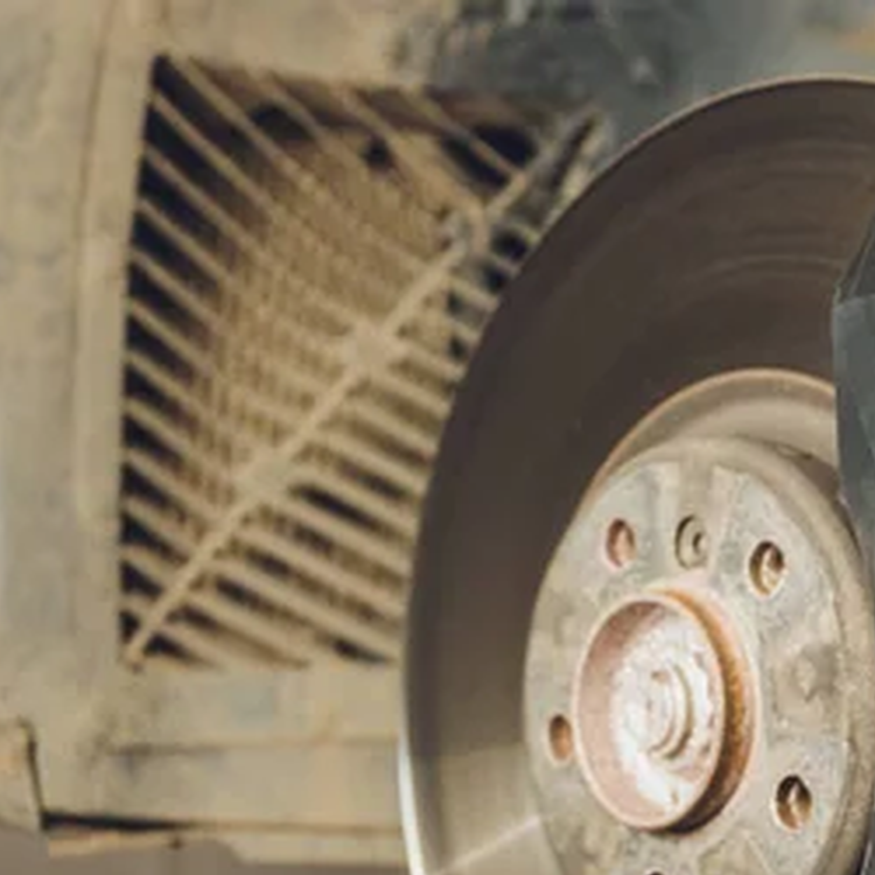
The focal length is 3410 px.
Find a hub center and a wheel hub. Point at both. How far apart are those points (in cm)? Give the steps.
Hub center: pixel (659, 712), depth ≈ 93.5 cm
Wheel hub: pixel (708, 691), depth ≈ 91.7 cm
Offset across the image ≈ 1.4 cm
Depth offset = 93.5 − 91.7 = 1.8 cm
Distance = √(offset across the image² + depth offset²) = √(1.4² + 1.8²) = 2.3 cm
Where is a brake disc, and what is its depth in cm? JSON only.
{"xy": [666, 722], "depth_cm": 93.1}
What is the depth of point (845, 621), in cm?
89.5
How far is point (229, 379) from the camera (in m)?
1.343
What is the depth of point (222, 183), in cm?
135.1
